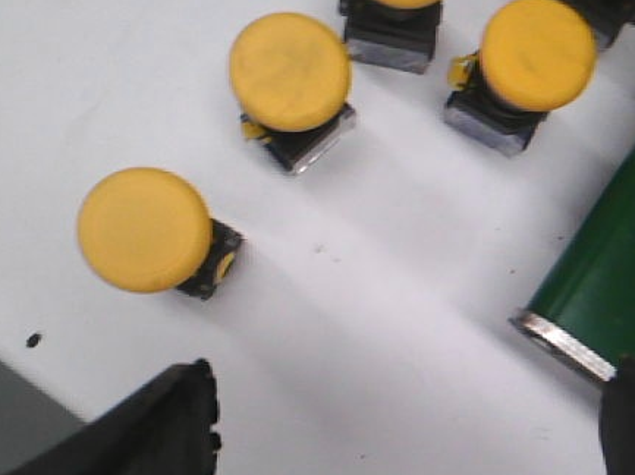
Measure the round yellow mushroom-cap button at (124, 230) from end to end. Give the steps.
Real span ≈ 3.8 cm
Endpoints: (78, 230), (211, 230)
Span in pixels = 211 − 78 = 133 px
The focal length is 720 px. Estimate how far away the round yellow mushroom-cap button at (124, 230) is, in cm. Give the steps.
Distance = focal length × real span ÷ span in pixels = 720 × 3.8 ÷ 133 = 20.6 cm
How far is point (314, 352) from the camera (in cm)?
28.9
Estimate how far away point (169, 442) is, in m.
0.099
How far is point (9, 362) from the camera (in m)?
0.277
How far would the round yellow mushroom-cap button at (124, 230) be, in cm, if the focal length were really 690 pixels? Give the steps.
Distance = focal length × real span ÷ span in pixels = 690 × 3.8 ÷ 133 = 19.7 cm
